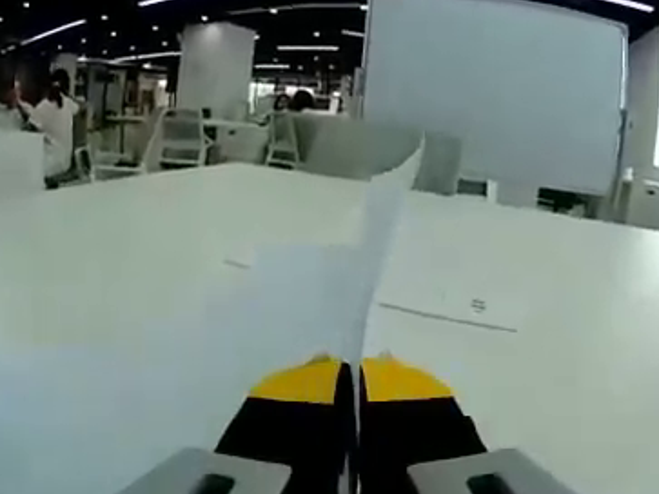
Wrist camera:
1. Say whether the spot at (22, 162) is located less than 130 inches from the camera that shot this. Write 1 for yes and 0 for no.
1
2. What is the distance between the spot at (625, 427) and the spot at (253, 111), measured point to point (inches)? Roughly is fine. Number only.
176
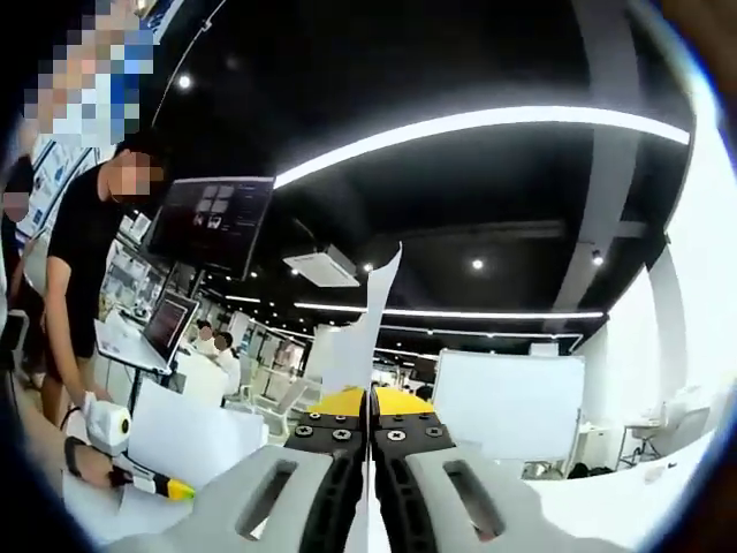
3. Say whether the spot at (556, 249) is located less than 70 inches from the camera that shot this. Write 1 for yes and 0 for no.
0
4. What is the distance between the spot at (276, 128) and the spot at (556, 249), measured point to point (inches)? Roughly is fine. Number only.
140
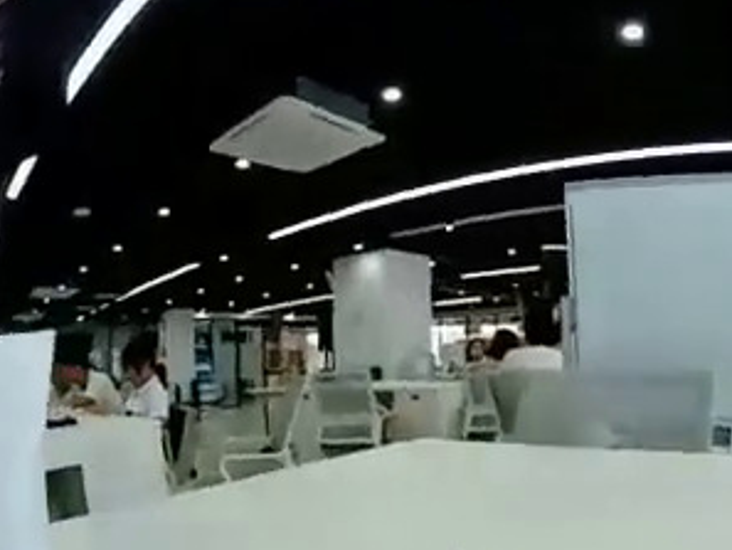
5. Say whether the spot at (173, 430) is located less than 190 inches from the camera that shot this. Write 1 for yes and 0 for no.
1
6. What is the distance between the spot at (277, 541) and the spot at (136, 462), measured point to point (inches)? Roughly is fine. Number only.
70
